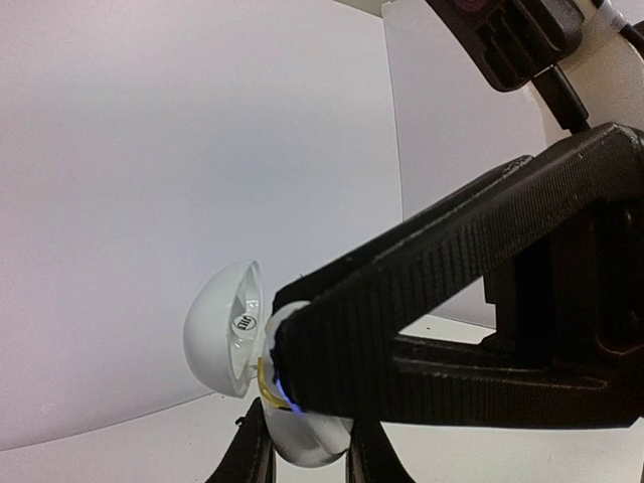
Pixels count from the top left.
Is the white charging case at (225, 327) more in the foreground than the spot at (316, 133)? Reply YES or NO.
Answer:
YES.
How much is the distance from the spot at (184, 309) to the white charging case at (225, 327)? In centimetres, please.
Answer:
A string stretched from the spot at (184, 309) to the white charging case at (225, 327) would measure 58.3cm.
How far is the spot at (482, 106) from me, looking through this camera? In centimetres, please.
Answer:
Along the camera's viewing axis, the spot at (482, 106) is 73.9cm out.
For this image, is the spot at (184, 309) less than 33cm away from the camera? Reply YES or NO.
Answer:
NO.
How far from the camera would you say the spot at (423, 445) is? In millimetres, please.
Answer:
Relative to the camera, the spot at (423, 445) sits at a depth of 427mm.
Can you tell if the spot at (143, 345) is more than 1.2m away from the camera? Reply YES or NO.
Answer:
NO.
